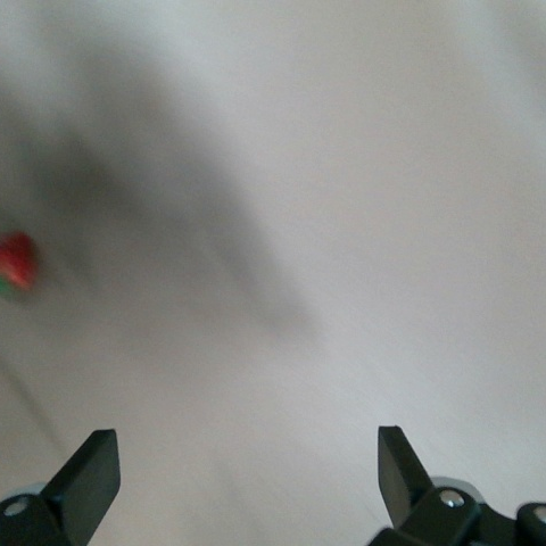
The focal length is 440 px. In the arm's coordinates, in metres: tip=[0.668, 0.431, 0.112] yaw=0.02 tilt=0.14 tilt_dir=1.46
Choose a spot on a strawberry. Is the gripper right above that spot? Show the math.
Strawberry: at (5, 264)
Spot straight below the gripper: (256, 375)
Error right in the image ≈ -0.149 m
Error up in the image ≈ 0.072 m
Image right, in the arm's axes = (cos(yaw), sin(yaw)) = (cos(0.02), sin(0.02)) = (1.000, 0.020)
Image up, in the arm's axes = (-sin(yaw), cos(yaw)) = (-0.020, 1.000)
Move = error right × image right + error up × image up = -0.149 × (1.000, 0.020) + 0.072 × (-0.020, 1.000) = (-0.150, 0.069) m
Goal = tip + move = (0.668, 0.431) + (-0.150, 0.069) = (0.518, 0.500) m
Length of the move = √((-0.150)² + 0.069²) = 0.165 m
Lined up (within 0.02 m)? 0.165 ≥ 0.02, so no
